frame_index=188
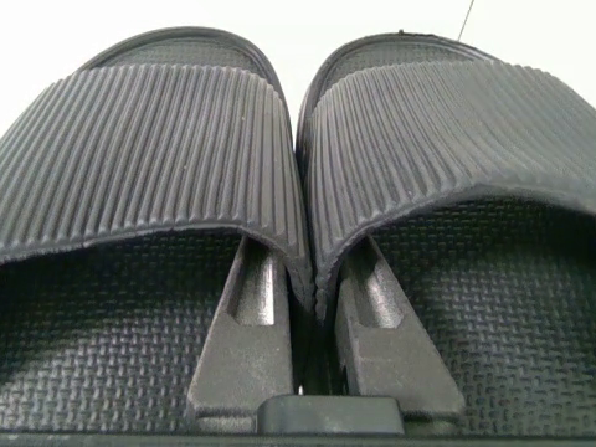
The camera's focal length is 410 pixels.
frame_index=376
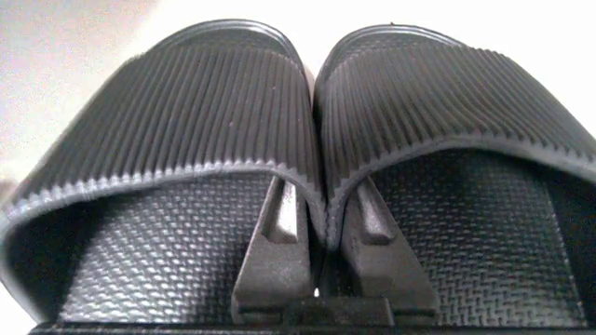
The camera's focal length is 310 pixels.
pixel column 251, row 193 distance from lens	12.4 cm
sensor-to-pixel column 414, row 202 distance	13.6 cm
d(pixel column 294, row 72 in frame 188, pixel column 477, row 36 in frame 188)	18.2 cm
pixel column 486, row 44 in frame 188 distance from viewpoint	40.4 cm
